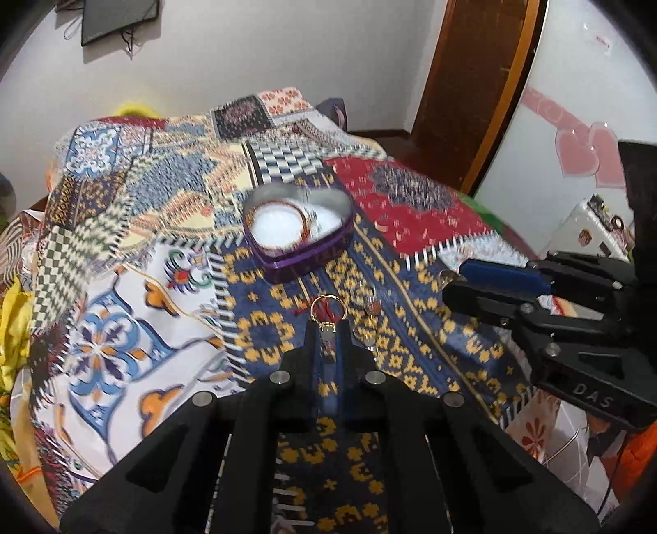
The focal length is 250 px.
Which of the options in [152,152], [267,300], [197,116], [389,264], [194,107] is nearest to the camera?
[267,300]

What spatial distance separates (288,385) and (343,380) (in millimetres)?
19

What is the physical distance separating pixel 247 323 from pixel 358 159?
27.3 centimetres

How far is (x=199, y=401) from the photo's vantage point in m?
0.063

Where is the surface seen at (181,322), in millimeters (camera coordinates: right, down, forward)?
(-108, 42, 159)

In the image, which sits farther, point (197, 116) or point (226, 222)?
point (197, 116)

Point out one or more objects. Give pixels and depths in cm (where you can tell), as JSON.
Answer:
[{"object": "purple heart-shaped box", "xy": [306, 256], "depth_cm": 19.1}, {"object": "gold ring", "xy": [328, 308]}]

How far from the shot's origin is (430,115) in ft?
5.419

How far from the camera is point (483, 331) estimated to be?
0.554 feet

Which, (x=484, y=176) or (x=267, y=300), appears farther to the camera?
(x=484, y=176)

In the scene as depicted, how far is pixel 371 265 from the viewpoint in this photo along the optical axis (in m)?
0.215

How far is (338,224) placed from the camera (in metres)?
0.216

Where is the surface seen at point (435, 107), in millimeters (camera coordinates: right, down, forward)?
(833, -1233, 1571)

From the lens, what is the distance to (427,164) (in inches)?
71.00

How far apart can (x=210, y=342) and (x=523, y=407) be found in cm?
23.3

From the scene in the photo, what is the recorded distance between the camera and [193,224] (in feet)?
0.741

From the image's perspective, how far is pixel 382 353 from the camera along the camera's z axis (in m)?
0.165

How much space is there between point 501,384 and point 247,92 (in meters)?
1.529
